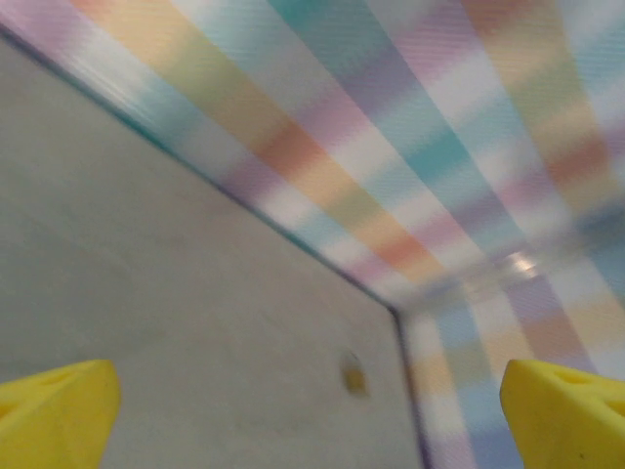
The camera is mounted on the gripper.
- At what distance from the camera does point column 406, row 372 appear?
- 83.3 cm
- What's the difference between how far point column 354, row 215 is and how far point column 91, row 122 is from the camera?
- 26.2 cm
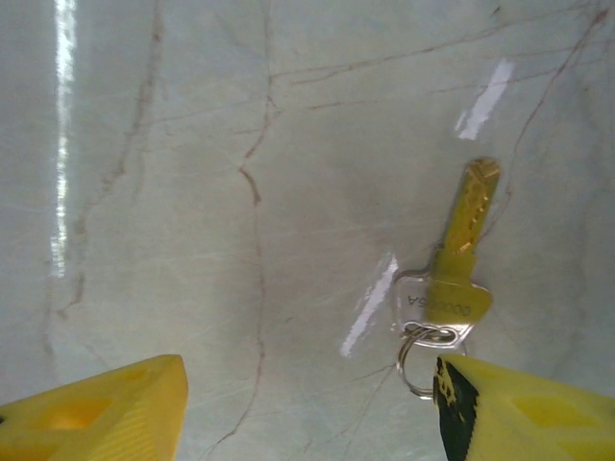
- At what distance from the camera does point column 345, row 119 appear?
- 7.9 cm
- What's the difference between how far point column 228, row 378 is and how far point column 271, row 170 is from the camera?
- 3.6 cm
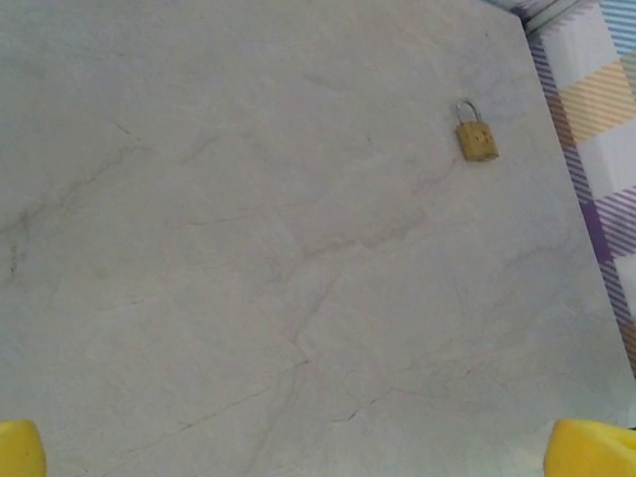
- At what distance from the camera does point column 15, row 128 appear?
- 28.5 cm
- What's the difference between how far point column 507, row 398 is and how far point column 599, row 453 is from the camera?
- 38.9 cm
